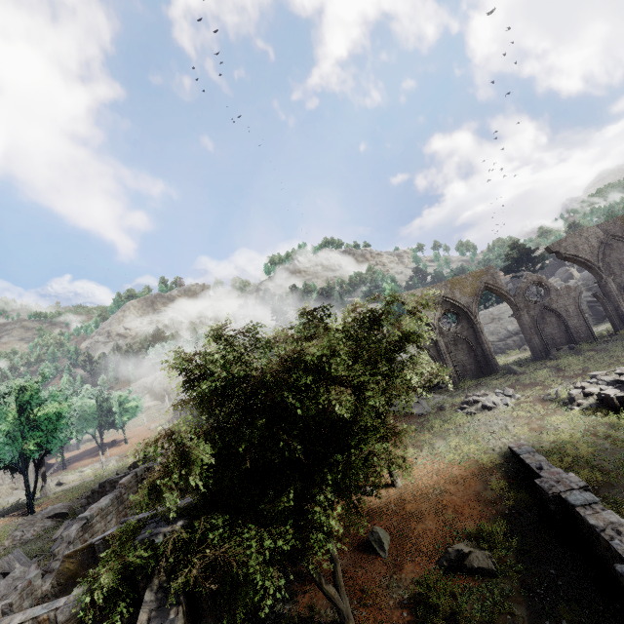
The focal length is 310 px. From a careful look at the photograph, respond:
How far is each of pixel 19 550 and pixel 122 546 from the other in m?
19.3

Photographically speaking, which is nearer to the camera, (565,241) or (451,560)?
(451,560)

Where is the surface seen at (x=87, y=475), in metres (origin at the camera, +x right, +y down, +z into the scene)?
(-29.40, 21.36, 40.81)

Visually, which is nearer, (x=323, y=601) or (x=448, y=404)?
(x=323, y=601)

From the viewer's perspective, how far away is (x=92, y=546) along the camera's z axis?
1248 cm

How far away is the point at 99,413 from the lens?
54719mm

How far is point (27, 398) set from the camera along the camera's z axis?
86.6ft

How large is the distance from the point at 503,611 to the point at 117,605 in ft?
33.2

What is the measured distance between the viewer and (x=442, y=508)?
1362 centimetres

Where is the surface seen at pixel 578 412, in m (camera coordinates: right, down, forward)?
(14.70, 5.56, 17.20)

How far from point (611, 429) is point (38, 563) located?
31429 mm

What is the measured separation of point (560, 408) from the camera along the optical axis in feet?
61.3

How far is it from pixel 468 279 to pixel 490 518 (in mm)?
22957

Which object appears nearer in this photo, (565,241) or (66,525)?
(66,525)

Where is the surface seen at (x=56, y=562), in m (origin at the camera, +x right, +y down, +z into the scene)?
(-12.29, 12.00, 14.98)

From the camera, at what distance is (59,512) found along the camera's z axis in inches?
882

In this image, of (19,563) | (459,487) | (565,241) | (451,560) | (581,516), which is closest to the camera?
(581,516)

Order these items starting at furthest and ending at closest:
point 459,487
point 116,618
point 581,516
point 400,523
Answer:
point 459,487, point 400,523, point 581,516, point 116,618

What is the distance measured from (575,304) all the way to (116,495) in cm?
3930

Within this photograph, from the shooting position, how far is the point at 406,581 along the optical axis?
10.7 metres

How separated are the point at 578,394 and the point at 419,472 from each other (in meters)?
10.7

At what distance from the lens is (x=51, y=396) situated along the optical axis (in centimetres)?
2647

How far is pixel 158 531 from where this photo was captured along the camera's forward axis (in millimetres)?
7469
